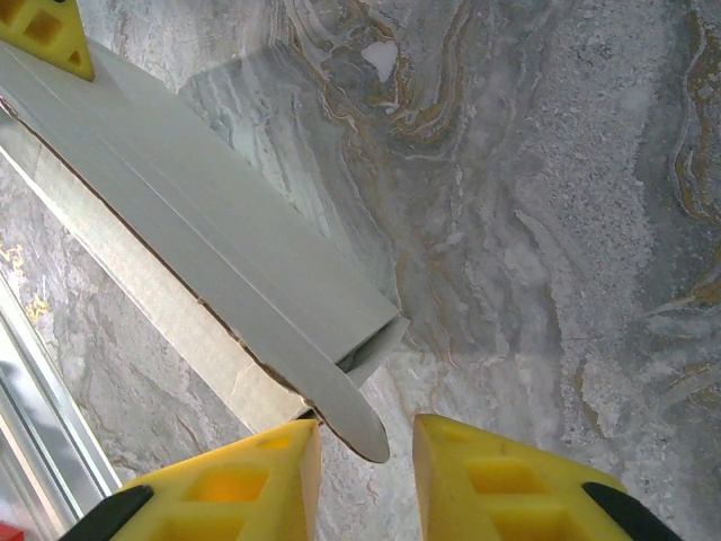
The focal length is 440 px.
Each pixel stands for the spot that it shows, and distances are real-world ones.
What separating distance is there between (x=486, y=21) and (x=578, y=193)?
0.099m

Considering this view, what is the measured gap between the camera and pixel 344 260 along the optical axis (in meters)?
0.238

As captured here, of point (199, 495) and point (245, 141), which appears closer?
point (199, 495)

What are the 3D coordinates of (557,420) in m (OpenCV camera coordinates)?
(0.099, 0.076, 0.221)

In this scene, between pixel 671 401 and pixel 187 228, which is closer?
pixel 187 228

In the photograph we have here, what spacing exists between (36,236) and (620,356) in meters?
0.366

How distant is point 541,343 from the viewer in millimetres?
222

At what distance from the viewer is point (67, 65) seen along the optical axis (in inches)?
6.25

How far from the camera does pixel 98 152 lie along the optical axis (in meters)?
0.130

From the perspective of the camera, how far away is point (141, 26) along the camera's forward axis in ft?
0.896

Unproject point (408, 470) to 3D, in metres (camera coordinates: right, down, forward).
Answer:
(0.026, 0.110, 0.242)

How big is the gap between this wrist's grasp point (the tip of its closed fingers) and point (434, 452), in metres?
0.023

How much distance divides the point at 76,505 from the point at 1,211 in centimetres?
21.0

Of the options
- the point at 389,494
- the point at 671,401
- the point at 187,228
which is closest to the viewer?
the point at 187,228

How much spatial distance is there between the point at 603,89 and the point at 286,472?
0.226 metres

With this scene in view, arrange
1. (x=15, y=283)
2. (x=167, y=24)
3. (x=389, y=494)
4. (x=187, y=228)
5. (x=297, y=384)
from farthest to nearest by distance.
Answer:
1. (x=15, y=283)
2. (x=167, y=24)
3. (x=389, y=494)
4. (x=187, y=228)
5. (x=297, y=384)

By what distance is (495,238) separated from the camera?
0.225 metres

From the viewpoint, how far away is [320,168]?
247mm

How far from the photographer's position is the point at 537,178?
0.219 m

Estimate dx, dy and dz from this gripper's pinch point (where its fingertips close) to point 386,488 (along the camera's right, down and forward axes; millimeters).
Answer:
(13, 86, 151)

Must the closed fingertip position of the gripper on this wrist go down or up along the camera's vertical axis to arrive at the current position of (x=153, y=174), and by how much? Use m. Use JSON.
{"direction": "up", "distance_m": 0.067}

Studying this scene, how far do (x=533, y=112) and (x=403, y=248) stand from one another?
0.094 meters

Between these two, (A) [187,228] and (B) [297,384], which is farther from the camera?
(A) [187,228]

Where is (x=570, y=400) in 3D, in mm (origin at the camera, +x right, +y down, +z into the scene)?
(105, 65, 219)

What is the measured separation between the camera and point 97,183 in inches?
4.77

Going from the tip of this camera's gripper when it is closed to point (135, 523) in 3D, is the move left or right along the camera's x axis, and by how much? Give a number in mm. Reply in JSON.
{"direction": "left", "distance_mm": 30}

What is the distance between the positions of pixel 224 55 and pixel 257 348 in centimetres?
22.1
